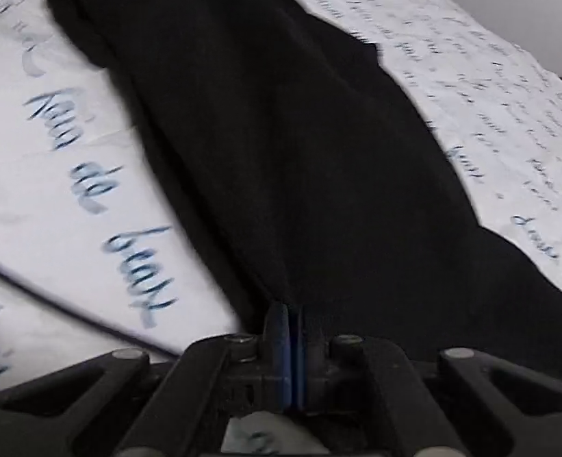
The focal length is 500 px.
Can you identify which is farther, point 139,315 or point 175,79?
point 175,79

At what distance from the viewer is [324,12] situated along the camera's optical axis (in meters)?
0.491

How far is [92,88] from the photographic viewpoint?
0.219 m

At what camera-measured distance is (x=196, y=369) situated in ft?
0.276

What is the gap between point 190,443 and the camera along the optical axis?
63 mm

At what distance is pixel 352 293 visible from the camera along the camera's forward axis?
187mm

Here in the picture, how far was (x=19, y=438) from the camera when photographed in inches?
2.27

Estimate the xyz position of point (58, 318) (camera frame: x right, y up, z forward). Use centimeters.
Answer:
(-6.8, -2.8, 14.5)

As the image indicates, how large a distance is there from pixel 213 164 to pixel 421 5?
639 mm

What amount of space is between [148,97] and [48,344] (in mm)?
127

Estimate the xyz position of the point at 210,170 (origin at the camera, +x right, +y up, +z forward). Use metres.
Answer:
(-0.028, 0.023, 0.204)

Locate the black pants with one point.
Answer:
(278,139)

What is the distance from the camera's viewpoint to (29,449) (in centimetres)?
5.6

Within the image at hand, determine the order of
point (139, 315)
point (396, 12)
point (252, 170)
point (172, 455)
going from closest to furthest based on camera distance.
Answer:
1. point (172, 455)
2. point (139, 315)
3. point (252, 170)
4. point (396, 12)

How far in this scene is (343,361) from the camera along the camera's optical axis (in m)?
0.100

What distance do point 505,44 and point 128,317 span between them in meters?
0.789

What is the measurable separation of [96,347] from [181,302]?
0.035m

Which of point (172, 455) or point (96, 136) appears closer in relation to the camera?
point (172, 455)
